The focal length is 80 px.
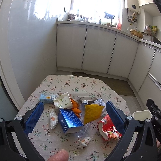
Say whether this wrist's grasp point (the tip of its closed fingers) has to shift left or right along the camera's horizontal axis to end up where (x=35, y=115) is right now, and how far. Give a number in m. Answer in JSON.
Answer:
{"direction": "left", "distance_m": 0.046}

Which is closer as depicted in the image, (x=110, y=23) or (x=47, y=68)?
(x=47, y=68)

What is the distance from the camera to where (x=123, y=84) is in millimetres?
1087

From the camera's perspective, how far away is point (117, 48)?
3.001ft

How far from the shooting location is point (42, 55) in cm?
68.5

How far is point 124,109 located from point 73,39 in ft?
3.144

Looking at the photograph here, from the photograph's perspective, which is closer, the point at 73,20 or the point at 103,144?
the point at 103,144

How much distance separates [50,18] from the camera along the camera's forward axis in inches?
23.63

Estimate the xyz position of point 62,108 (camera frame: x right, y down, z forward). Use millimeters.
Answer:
(-77, 120, 300)

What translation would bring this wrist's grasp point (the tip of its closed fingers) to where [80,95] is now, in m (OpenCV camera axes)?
(0.009, 0.051, 0.313)

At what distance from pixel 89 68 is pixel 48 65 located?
0.579m

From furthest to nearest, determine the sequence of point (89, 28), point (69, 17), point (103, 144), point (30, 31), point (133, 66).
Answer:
point (69, 17)
point (133, 66)
point (89, 28)
point (30, 31)
point (103, 144)

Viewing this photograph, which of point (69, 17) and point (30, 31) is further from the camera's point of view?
point (69, 17)

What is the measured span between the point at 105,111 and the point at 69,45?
0.916 meters

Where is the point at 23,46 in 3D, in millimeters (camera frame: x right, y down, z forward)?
(-391, -245, 383)

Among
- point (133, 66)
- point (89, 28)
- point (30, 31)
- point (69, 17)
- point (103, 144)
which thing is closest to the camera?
point (103, 144)

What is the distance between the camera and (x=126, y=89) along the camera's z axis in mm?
1004

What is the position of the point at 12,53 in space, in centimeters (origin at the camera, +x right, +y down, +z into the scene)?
(-40.6, -16.4, 29.6)

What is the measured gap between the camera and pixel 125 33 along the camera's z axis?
0.762 metres

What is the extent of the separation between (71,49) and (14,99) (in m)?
0.922

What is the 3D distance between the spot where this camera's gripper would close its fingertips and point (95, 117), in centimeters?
19.6

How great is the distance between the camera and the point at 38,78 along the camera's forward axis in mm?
689

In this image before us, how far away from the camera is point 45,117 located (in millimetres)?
296

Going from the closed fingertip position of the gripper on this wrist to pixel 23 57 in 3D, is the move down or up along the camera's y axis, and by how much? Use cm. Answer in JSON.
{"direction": "up", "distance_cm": 20.7}

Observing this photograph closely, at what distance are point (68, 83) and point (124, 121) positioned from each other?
474 mm

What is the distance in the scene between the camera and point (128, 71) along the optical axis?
1076 millimetres

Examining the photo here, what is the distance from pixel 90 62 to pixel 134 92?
809mm
